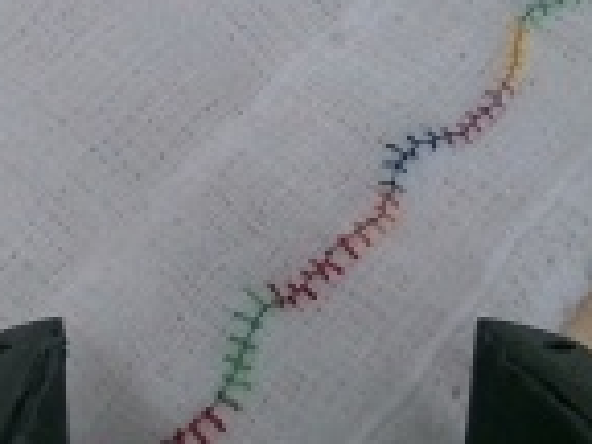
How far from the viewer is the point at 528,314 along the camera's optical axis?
108mm

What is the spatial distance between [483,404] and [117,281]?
4.4 centimetres

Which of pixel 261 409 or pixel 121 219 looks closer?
pixel 261 409

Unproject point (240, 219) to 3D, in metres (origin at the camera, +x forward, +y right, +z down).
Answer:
(0.112, -0.007, 0.000)

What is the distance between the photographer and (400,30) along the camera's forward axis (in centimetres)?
14.8

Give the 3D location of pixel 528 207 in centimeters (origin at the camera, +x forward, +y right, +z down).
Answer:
(12.9, 3.1, -0.2)

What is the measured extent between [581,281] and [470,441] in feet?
0.126

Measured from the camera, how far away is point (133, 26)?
14.2cm

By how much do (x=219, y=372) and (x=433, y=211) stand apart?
0.036 m

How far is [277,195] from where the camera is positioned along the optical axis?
0.115 m

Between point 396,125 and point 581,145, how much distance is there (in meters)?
0.032

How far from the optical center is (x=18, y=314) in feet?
0.330

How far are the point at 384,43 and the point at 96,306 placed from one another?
68mm

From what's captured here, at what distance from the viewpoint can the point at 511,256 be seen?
0.114 metres

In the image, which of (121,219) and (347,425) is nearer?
(347,425)

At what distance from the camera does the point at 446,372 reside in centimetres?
10.3

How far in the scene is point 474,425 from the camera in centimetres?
9.2

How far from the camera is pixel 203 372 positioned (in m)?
0.099

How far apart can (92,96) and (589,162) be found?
0.074 meters

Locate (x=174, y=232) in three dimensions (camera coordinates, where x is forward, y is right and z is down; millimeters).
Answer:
(111, -15, 1)

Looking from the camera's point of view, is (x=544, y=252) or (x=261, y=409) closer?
(x=261, y=409)
